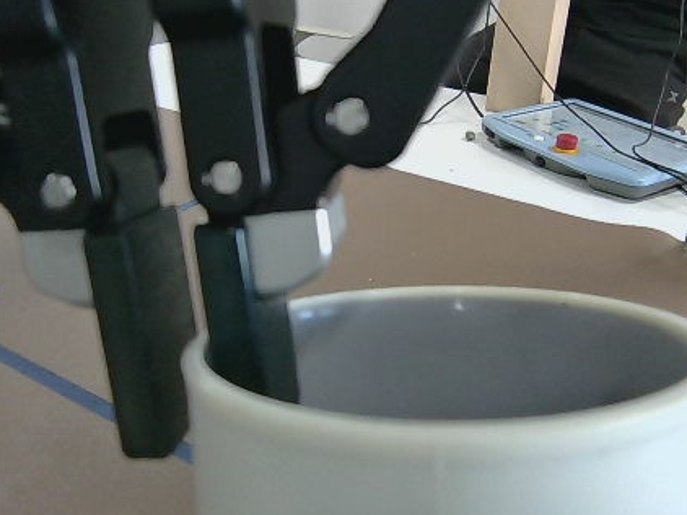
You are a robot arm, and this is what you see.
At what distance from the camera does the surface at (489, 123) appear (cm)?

about 111cm

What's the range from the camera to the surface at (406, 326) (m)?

about 0.16m

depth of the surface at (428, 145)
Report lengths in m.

about 1.10m

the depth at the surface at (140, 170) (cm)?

about 12cm

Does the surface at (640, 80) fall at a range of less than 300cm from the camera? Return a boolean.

true

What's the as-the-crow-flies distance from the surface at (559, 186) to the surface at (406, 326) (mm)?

about 865mm

